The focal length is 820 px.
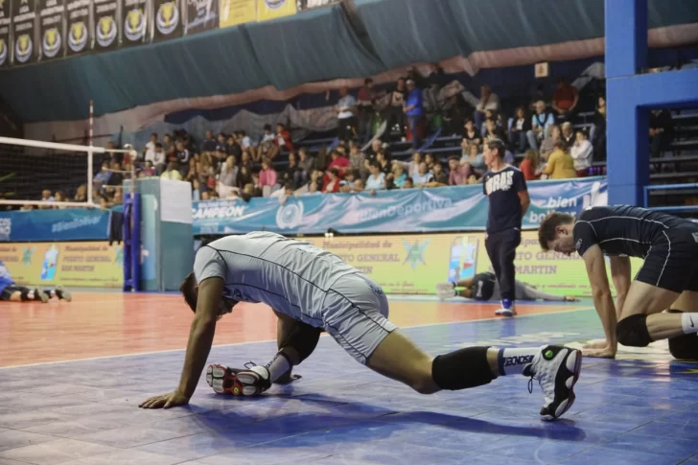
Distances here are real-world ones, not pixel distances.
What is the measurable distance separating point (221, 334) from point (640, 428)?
478 cm

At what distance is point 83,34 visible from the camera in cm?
2377

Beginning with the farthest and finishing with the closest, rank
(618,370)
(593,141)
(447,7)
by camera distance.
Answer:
(447,7) > (593,141) > (618,370)

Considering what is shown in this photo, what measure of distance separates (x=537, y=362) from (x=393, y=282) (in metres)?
11.1

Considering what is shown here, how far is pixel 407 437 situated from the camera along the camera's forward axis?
3.12m

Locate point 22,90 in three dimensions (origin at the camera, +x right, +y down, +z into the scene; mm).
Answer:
(-10425, -4531, 26312)

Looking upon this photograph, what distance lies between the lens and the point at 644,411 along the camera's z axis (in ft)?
11.8

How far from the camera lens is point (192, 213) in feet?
55.5

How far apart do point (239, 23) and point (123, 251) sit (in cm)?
724

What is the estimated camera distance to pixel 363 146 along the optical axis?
18.9 m

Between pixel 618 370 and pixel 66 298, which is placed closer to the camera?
pixel 618 370

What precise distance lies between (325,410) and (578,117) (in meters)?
13.9

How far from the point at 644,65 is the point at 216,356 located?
473 cm

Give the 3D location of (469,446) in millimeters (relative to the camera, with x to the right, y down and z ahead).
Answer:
(432, 768, 2961)

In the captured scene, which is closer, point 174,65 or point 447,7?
point 447,7

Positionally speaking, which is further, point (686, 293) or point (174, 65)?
point (174, 65)

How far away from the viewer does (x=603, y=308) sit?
17.3ft

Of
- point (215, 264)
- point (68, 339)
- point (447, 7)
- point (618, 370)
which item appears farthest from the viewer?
point (447, 7)

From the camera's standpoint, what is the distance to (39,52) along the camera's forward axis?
24688 millimetres

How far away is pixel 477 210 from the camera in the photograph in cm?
1365

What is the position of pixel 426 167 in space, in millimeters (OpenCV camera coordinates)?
(1474, -1246, 15742)

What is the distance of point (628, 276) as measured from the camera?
571 cm

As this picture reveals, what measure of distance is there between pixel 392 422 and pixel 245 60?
19.3 meters
